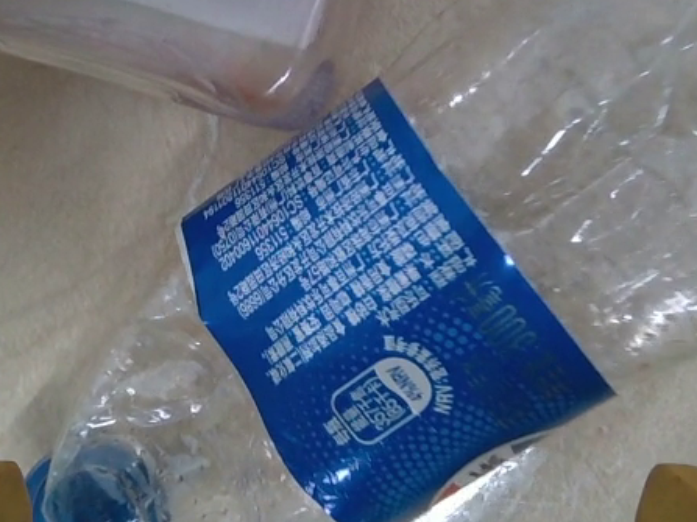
Operator: Compute the distance from the fingertips to the blue label @ column 426, row 323. Round it. Spell it out.
Robot: three centimetres
